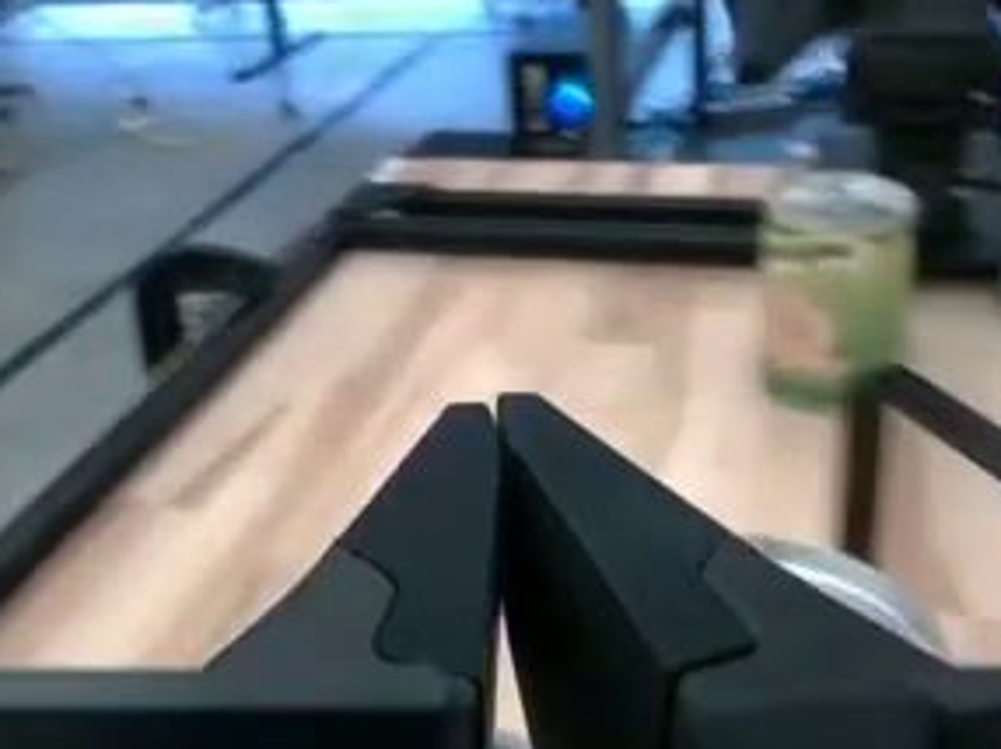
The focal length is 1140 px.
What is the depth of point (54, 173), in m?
3.956
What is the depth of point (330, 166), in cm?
371.0
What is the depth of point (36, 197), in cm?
373.3
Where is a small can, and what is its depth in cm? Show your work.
Position in the image: (841, 215)
Endpoints: (840, 173), (840, 404)
Span in pixels = 404 - 173 = 231 px
Real span: about 11.1 cm
Depth = focal length * real span / span in pixels = 1140 * 11.1 / 231 = 54.8 cm
